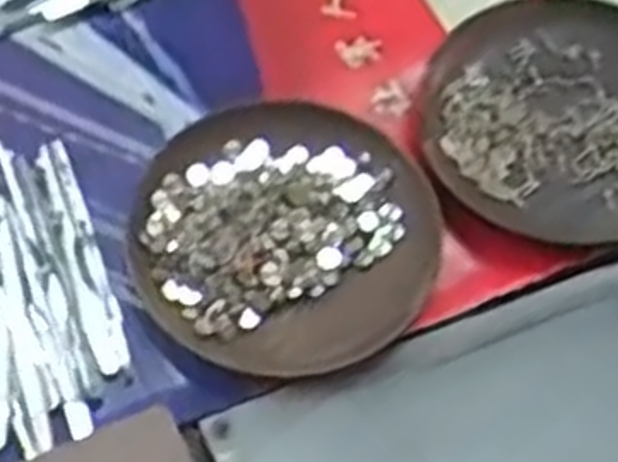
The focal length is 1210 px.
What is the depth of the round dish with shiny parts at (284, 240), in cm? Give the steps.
Edges: (127, 238), (442, 238)
Actual size ~ 11.9 cm
Size in pixels = 442 - 127 = 315 px
Depth = focal length * actual size / size in pixels = 1210 * 11.9 / 315 = 45.7 cm
